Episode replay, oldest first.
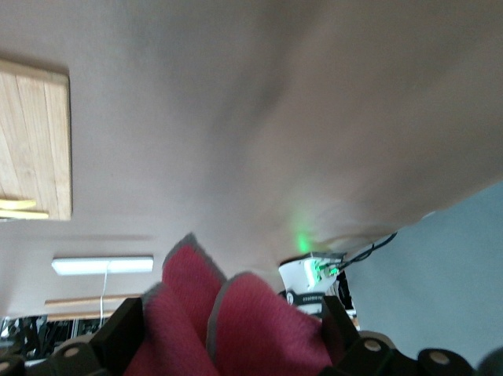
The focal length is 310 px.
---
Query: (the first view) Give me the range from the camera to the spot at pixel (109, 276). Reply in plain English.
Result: Estimated at 91.4 cm.
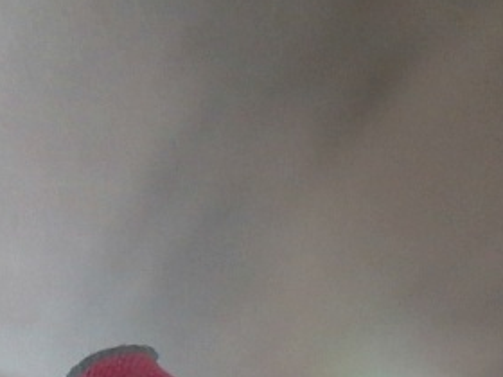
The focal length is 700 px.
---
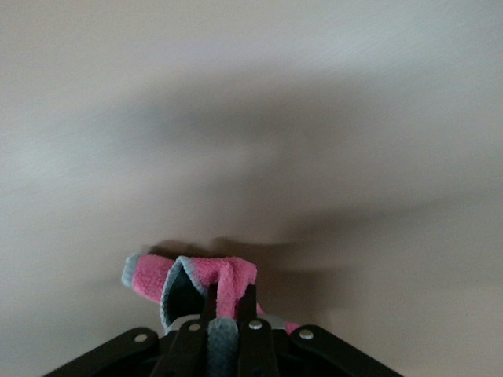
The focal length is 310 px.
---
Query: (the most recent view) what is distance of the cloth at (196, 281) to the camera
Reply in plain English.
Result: Roughly 14.8 cm.
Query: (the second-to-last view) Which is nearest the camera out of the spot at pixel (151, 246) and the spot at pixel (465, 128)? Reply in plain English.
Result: The spot at pixel (465, 128), by the look of it.
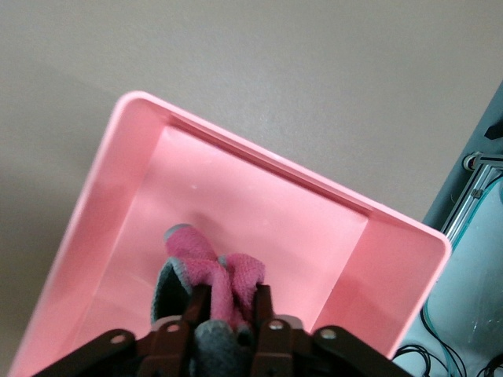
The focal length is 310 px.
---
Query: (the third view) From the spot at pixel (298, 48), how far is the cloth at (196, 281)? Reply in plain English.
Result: approx 11.6 cm
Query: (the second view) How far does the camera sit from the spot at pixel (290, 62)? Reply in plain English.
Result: Maybe 36.1 cm.
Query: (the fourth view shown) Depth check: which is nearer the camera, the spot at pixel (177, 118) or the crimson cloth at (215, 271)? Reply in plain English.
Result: The crimson cloth at (215, 271) sits closer.
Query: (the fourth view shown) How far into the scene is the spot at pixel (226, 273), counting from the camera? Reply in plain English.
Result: It's roughly 15.3 cm from the lens.
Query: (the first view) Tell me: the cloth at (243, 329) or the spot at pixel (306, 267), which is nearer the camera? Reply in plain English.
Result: Looks like the cloth at (243, 329).
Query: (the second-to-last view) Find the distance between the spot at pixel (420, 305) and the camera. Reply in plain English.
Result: It's about 15.3 cm away.
